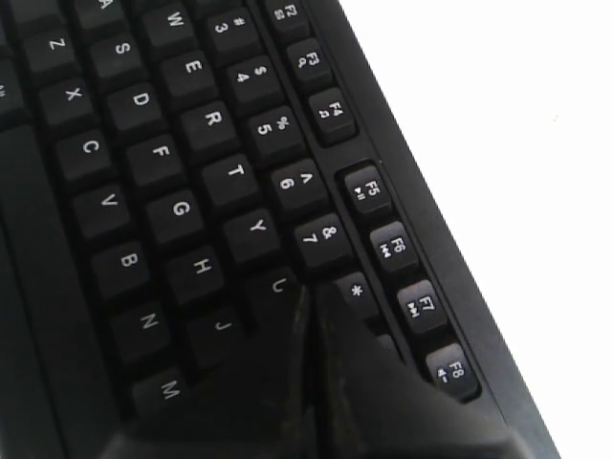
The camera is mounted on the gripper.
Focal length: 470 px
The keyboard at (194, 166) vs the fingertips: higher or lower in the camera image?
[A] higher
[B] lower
[A] higher
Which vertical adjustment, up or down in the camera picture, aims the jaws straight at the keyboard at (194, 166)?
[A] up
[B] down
[A] up
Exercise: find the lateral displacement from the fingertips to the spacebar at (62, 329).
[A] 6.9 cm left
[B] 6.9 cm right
[A] 6.9 cm left
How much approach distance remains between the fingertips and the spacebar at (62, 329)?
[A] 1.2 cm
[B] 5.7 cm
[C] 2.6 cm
[A] 1.2 cm
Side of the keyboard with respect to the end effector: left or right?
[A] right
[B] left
[B] left
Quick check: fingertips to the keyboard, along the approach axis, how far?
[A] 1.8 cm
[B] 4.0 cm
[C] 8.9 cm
[B] 4.0 cm
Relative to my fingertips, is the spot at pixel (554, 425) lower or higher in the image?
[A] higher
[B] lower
[B] lower
